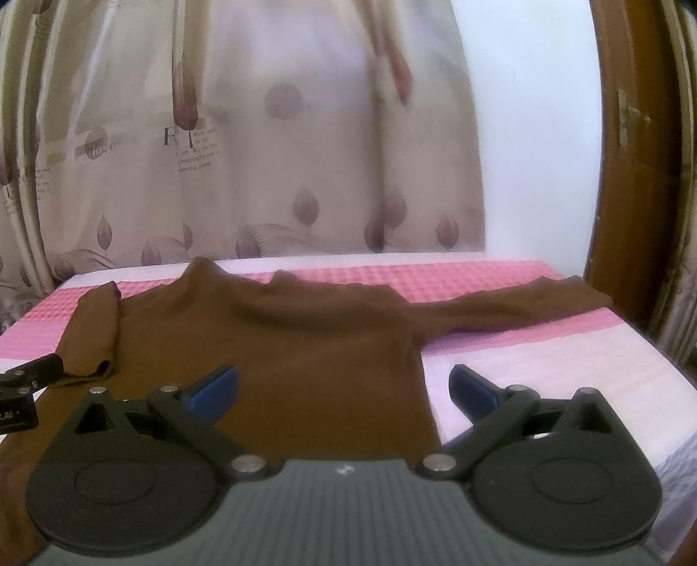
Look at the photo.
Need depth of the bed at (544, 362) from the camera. I'd say 34.3 cm.
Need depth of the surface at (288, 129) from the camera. I'd say 58.1 cm.
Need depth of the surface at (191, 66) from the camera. I'd say 45.7 cm.
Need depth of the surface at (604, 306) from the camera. I'd say 45.4 cm.
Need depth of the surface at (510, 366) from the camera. I'd say 34.5 cm.
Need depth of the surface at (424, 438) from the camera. I'd say 26.1 cm.
